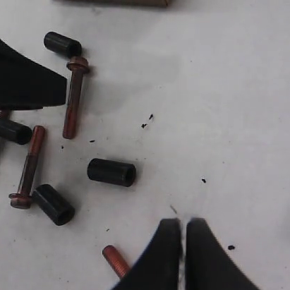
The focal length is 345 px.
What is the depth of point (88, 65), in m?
0.330
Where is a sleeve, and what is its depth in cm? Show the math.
Pixel: (112, 172)
Edges: (88, 168), (136, 176)
Apparent size = √((136 - 88)² + (176 - 168)²) = 49 px
True size ≈ 3.9 cm
Distance from the camera = focal length × true size / apparent size = 345 × 3.9 / 49 = 27.5 cm
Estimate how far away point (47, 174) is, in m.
0.305
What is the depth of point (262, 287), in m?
0.219
